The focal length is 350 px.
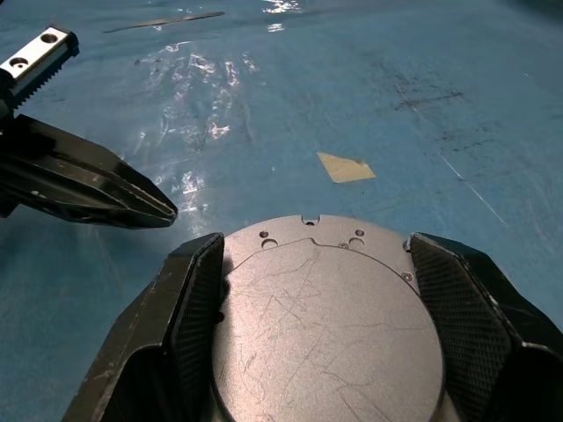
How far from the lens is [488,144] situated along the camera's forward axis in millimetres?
210

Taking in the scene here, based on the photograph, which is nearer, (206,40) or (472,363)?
(472,363)

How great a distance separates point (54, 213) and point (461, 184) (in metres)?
0.195

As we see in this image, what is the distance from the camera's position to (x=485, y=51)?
292 mm

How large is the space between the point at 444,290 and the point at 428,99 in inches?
7.93

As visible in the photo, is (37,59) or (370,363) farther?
(37,59)

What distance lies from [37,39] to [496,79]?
0.961ft

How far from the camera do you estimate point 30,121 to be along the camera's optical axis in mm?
139

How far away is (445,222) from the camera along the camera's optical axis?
0.171 meters

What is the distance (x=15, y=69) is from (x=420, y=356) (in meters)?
0.169

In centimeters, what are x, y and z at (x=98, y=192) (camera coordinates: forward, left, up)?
(13.0, 6.7, 0.7)

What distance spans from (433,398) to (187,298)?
54mm

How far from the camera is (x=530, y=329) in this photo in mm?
61

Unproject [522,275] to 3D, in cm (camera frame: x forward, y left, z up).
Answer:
(15.0, -10.6, -2.8)

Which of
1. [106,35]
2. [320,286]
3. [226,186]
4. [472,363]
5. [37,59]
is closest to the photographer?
[472,363]

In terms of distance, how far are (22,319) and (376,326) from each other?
14.2 cm

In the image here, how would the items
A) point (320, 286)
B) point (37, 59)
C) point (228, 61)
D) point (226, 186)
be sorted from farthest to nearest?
1. point (228, 61)
2. point (226, 186)
3. point (37, 59)
4. point (320, 286)

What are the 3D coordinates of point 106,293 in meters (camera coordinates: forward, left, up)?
(0.149, 0.074, -0.035)

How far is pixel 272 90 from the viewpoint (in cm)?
26.1

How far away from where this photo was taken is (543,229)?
0.165 meters

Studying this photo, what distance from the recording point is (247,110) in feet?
0.799

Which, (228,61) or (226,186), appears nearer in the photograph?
(226,186)

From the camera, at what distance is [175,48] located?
1.036 feet
